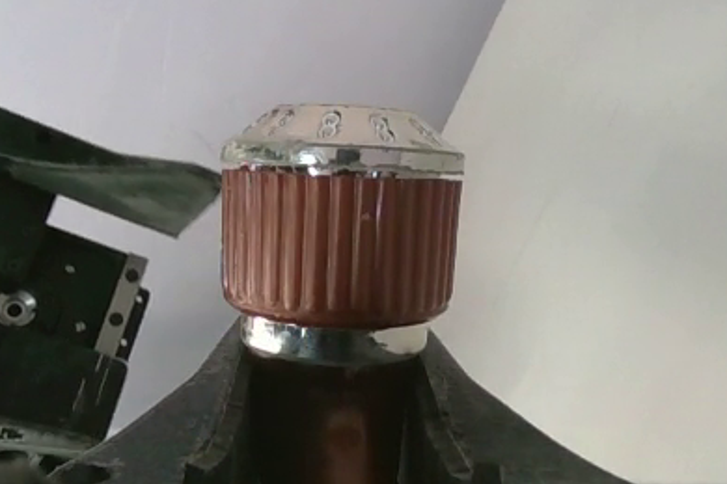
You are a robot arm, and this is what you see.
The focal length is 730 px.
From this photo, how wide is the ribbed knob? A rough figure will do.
~4 cm.
